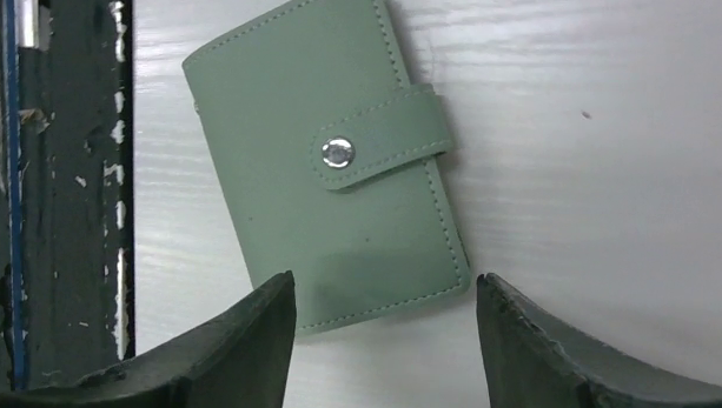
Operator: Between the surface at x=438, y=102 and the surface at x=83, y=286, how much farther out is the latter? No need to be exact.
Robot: 60 millimetres
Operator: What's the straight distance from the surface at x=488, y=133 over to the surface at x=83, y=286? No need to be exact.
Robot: 182 millimetres
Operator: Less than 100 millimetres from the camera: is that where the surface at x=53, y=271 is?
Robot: No
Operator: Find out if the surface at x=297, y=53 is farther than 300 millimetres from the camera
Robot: No
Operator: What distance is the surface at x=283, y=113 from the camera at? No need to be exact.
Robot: 168 millimetres
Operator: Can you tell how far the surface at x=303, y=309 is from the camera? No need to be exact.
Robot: 168 millimetres
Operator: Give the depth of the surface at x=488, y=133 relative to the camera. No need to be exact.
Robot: 159 millimetres
